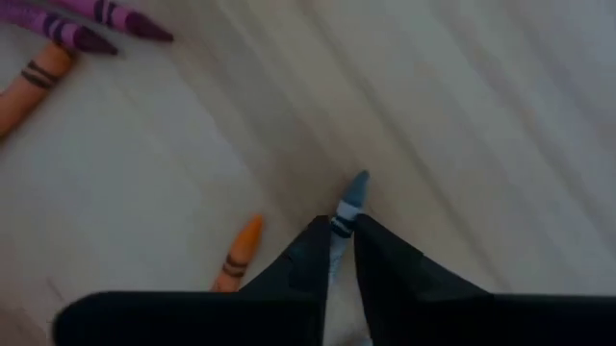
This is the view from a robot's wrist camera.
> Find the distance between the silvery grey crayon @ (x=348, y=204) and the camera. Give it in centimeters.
11
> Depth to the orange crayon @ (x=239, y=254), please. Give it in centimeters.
12
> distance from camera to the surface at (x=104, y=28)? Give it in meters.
0.11
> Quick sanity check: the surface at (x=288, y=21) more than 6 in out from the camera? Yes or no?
no
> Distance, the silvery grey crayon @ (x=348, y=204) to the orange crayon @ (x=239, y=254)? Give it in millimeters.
45
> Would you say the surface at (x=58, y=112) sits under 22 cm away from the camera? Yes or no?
yes
